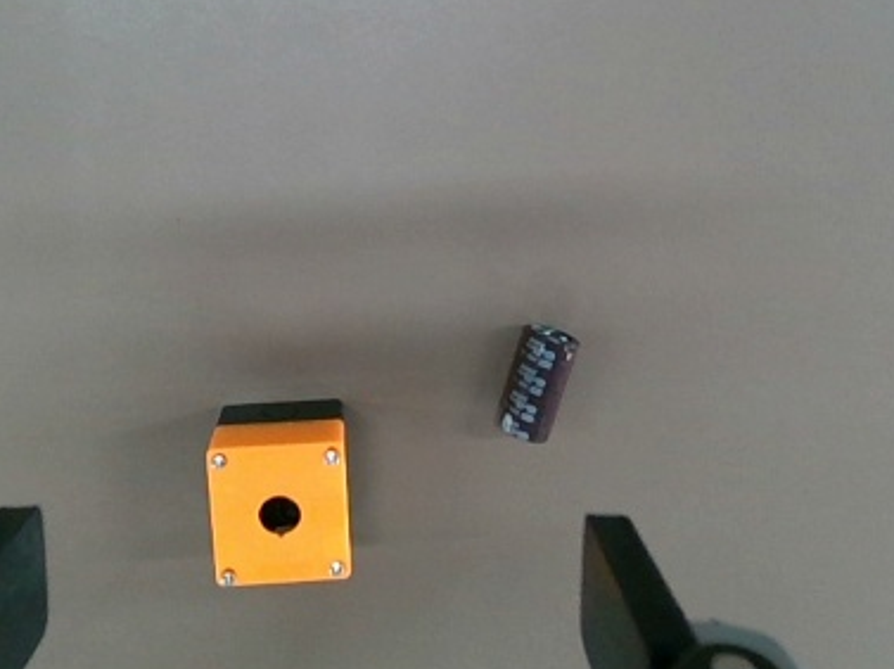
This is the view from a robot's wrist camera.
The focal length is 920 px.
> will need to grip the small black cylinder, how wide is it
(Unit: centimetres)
3.1 cm
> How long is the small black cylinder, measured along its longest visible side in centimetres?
6.7 cm
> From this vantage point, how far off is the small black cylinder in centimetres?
51.4 cm
